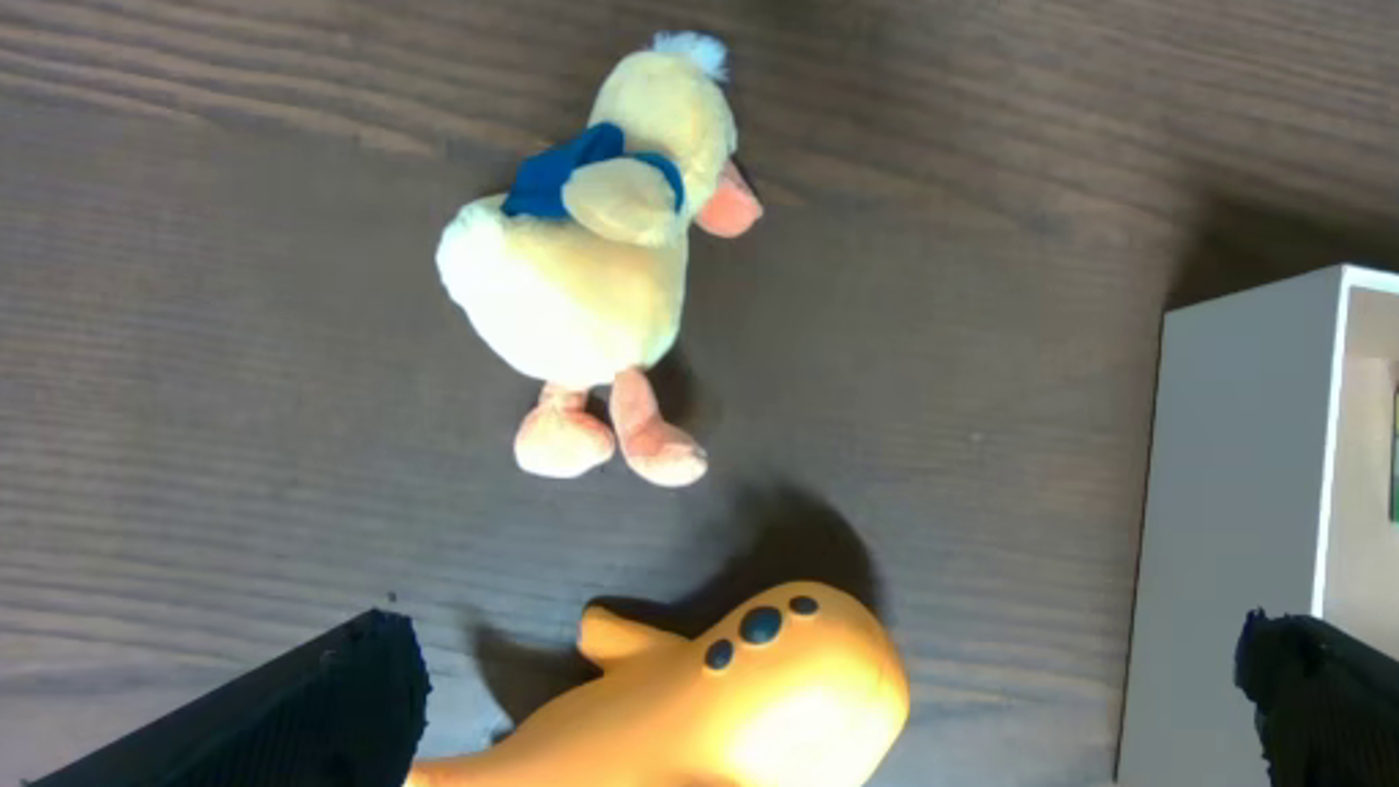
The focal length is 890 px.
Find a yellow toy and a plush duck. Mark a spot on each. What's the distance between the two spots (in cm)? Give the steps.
Yellow toy: pixel (741, 714), depth ~ 25.8 cm
Plush duck: pixel (564, 250), depth ~ 26.2 cm
Gap in the image plane ~ 14.5 cm
Depth gap = 26.2 - 25.8 = 0.4 cm
Distance = sqrt(gap in the image plane**2 + depth gap**2) = sqrt(14.5**2 + 0.4**2) = 14.5 cm
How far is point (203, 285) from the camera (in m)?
0.301
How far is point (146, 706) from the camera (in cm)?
28.5
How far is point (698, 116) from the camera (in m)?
0.282
